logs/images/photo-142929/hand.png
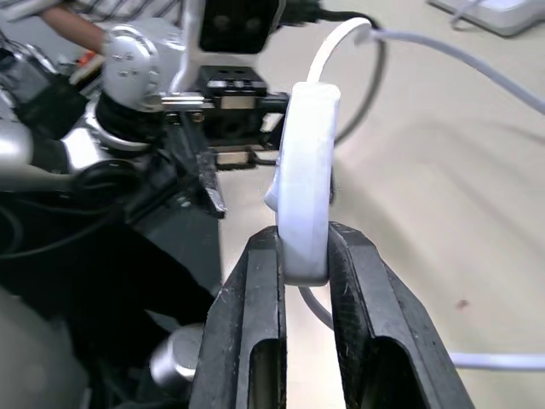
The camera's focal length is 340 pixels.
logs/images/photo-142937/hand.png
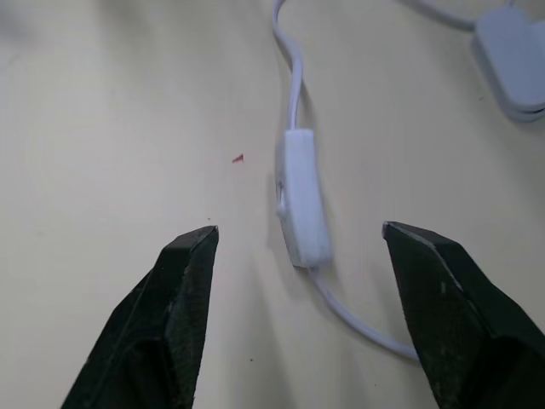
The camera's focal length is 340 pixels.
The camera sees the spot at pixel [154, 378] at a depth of 6.2 centimeters.
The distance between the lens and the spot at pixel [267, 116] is 20.2 centimeters.
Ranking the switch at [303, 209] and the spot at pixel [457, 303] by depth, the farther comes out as the switch at [303, 209].
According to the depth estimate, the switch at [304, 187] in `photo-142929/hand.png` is 9.2 centimeters from the camera.
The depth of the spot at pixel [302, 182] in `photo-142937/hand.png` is 15.2 centimeters.
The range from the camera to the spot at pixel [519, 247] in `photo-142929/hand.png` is 20.1 centimeters.
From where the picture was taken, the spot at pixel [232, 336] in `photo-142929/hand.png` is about 6.1 centimeters away.
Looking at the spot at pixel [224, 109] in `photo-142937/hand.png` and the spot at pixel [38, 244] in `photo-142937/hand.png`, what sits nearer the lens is the spot at pixel [38, 244] in `photo-142937/hand.png`.
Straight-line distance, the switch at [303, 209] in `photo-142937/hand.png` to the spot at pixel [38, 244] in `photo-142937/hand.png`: 13.4 centimeters.
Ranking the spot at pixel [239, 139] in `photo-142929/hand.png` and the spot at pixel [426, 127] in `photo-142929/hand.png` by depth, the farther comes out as the spot at pixel [426, 127] in `photo-142929/hand.png`.
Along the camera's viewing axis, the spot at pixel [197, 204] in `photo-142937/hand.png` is 17.9 centimeters out.
